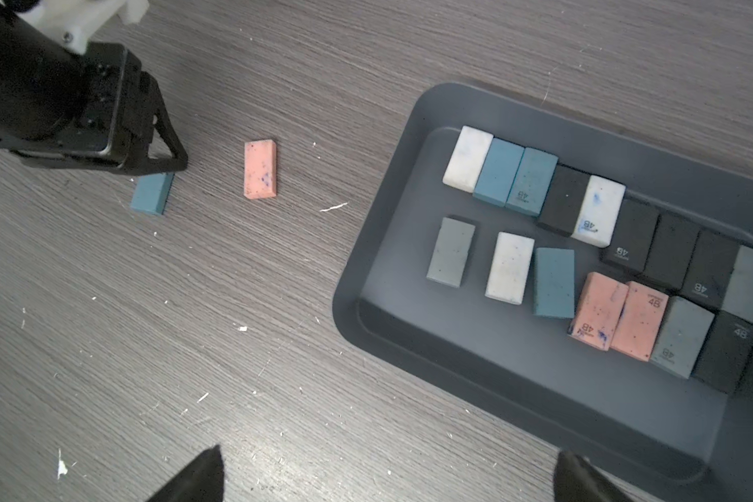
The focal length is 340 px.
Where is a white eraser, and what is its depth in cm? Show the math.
Location: (514, 247)
Edges: (502, 301), (517, 235)
Size in the image = √((517 − 502)² + (301 − 235)²) = 68 px
True size ≈ 4.5 cm
Depth = focal length × true size / size in the image = 340 × 4.5 / 68 = 22.5 cm
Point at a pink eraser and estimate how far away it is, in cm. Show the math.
Location: (260, 150)
Edges: (260, 140), (260, 198)
Size in the image = 198 − 140 = 58 px
True size ≈ 4.7 cm
Depth = focal length × true size / size in the image = 340 × 4.7 / 58 = 27.6 cm
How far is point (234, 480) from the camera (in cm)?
25.7
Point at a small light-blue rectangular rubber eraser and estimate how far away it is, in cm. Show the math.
Location: (504, 157)
Edges: (488, 202), (509, 143)
Size in the image = √((509 − 488)² + (202 − 143)²) = 63 px
True size ≈ 4.5 cm
Depth = focal length × true size / size in the image = 340 × 4.5 / 63 = 24.3 cm
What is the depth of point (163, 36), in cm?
33.7
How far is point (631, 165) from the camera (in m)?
0.23
